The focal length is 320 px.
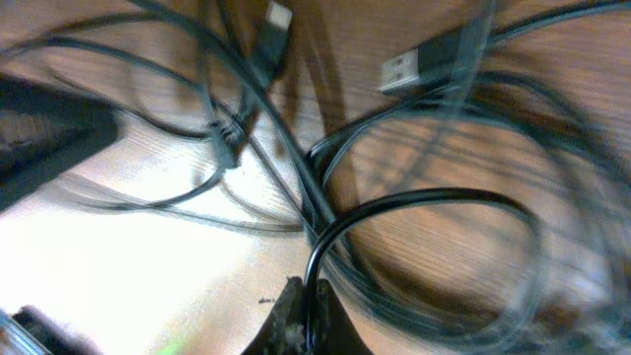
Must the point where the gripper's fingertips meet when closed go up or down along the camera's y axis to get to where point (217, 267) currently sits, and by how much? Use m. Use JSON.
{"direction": "down", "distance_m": 0.021}

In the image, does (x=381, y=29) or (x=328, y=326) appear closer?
(x=328, y=326)

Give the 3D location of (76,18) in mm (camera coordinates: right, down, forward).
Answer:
(-135, -91, 181)

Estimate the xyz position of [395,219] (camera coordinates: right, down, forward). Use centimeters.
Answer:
(3.3, 1.7, 12.8)

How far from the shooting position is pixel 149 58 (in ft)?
0.539

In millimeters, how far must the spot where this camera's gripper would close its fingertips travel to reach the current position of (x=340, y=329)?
33

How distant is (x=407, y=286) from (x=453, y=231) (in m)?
0.033

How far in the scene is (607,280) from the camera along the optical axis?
101mm

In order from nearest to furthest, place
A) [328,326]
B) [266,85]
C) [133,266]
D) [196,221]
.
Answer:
[328,326] → [266,85] → [196,221] → [133,266]

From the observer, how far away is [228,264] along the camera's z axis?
0.617 ft

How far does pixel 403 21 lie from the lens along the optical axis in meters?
0.105

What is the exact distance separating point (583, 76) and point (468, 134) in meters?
0.033

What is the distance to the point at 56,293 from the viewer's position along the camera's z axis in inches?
13.37

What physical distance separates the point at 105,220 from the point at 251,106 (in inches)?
6.87

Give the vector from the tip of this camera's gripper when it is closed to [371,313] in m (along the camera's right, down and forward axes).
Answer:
(0.027, 0.028, 0.052)

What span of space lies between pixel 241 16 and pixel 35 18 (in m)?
0.162

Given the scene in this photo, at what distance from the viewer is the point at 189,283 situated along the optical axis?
21.3 centimetres

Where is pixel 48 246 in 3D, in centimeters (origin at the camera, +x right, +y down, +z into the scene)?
(-25.7, 6.8, 30.8)

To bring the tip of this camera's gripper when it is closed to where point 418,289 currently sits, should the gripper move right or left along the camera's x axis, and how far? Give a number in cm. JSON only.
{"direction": "right", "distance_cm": 4.4}

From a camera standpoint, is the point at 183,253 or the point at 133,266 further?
the point at 133,266

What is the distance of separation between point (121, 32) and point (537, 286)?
22.1cm

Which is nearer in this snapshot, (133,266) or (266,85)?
(266,85)

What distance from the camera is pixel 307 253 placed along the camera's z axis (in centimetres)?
15.6

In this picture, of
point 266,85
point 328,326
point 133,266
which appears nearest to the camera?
point 328,326

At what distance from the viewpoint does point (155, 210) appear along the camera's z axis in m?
0.205

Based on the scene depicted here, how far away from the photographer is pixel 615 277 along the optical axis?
3.93 inches

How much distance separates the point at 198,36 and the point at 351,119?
0.269 feet
